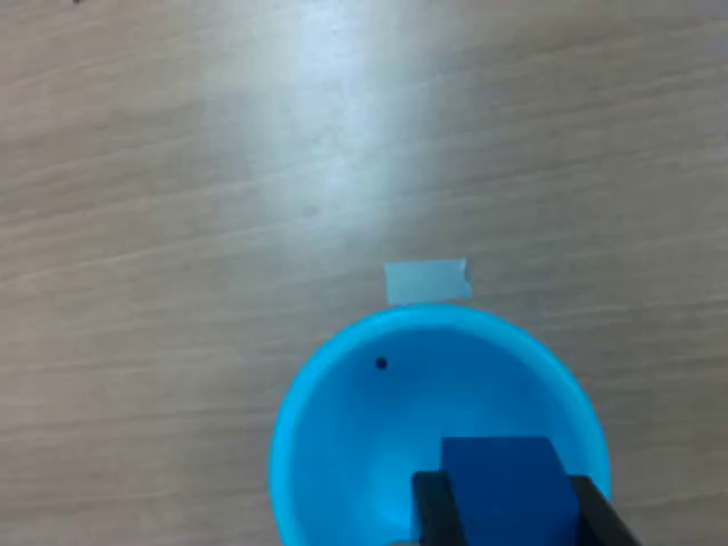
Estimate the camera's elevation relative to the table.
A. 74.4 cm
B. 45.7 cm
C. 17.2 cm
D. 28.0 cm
D

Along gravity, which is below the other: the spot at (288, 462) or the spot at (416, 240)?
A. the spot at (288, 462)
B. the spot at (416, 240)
B

